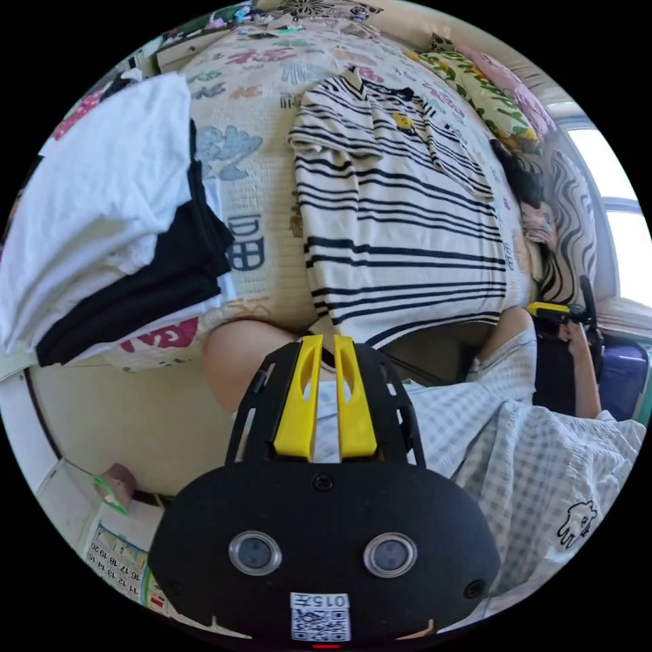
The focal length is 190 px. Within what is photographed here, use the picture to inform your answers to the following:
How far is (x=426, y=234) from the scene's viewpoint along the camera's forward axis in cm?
32.0

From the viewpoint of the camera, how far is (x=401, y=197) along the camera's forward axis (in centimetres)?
29.3

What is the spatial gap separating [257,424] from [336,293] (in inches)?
9.10

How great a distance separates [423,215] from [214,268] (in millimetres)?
381

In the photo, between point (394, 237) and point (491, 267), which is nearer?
point (394, 237)

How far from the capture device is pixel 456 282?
1.177 ft

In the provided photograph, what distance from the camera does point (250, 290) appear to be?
24.2 cm

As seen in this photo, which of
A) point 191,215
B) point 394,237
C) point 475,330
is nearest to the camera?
point 191,215

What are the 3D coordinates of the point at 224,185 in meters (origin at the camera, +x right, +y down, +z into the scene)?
(-0.161, -0.229, 0.217)

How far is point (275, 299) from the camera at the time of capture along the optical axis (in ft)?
0.844

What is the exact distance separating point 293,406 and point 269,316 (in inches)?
8.28

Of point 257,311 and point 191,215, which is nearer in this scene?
point 191,215

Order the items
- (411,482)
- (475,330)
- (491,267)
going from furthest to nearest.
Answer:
(475,330) > (491,267) > (411,482)

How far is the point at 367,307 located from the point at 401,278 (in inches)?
3.36

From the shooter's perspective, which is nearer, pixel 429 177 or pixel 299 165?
pixel 299 165

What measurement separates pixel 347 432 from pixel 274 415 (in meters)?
0.030

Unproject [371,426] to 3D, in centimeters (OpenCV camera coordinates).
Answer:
(1.7, 3.6, 6.8)

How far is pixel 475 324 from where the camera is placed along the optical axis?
0.568 metres

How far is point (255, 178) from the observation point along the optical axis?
229mm

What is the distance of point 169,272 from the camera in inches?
5.16

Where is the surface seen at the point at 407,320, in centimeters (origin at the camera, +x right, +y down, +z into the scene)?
(15.8, -2.4, 35.6)

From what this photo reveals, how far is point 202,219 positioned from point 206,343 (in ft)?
0.569

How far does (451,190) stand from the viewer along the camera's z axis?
1.060 ft
